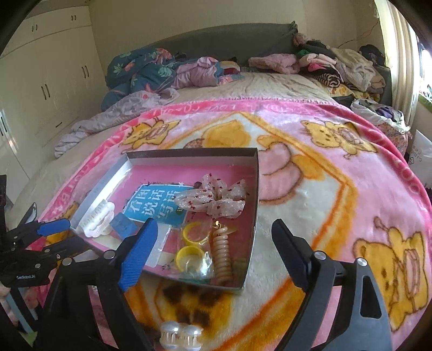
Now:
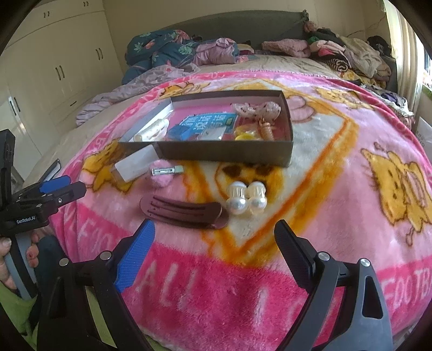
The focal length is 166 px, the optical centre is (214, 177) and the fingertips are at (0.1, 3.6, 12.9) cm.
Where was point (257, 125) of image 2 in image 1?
[211, 224]
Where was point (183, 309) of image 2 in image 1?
out of view
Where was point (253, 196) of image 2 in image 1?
[184, 345]
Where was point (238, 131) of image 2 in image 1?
[185, 237]
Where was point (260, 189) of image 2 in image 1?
[192, 339]
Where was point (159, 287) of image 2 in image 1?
out of view
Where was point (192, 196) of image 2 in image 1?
[134, 313]
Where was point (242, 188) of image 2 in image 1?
[173, 334]
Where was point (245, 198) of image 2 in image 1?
[175, 344]
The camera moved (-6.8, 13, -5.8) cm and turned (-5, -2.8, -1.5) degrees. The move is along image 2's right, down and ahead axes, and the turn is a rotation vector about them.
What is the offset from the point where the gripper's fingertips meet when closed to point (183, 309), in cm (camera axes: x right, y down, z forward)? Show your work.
Match in image 1: out of view, so can't triangulate
Estimated depth ~ 12.4 cm
Right of the camera ~ -3.0 cm
Down from the camera ~ 13.1 cm
From the fingertips = (right, down, depth) - fingertips = (-3.0, 13.1, 12.4) - (0.1, 3.6, 12.9) = (-3.1, 9.5, -0.5) cm
If I closed now, would that point be between the fingertips? no
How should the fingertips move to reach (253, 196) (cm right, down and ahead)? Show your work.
Match in image 1: (184, 345)
Lens distortion: too large to triangulate
Estimated depth ~ 16.7 cm
Right of the camera ~ 4.1 cm
Down from the camera ~ 1.9 cm
From the fingertips = (right, down, depth) - fingertips = (4.1, 1.9, 16.7) - (0.1, 3.6, 12.9) = (4.0, -1.7, 3.8) cm
If I closed now, would that point be between the fingertips? no
